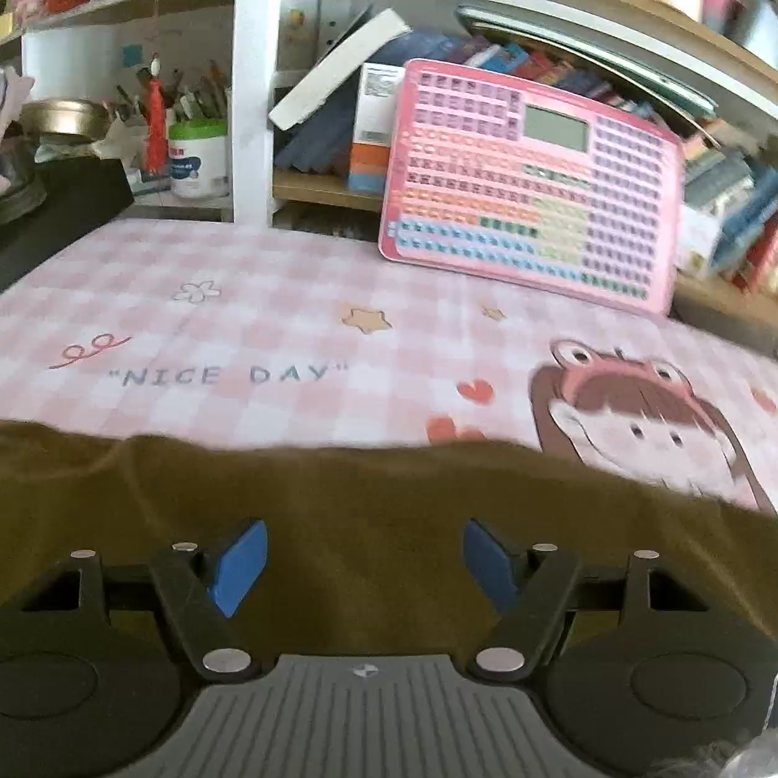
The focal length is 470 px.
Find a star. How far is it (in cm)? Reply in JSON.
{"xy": [369, 321], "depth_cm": 34.2}
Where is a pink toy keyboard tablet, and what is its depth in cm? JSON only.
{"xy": [521, 181], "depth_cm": 39.0}
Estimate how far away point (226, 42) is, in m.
0.557
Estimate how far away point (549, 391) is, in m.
0.303
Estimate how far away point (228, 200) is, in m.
0.532
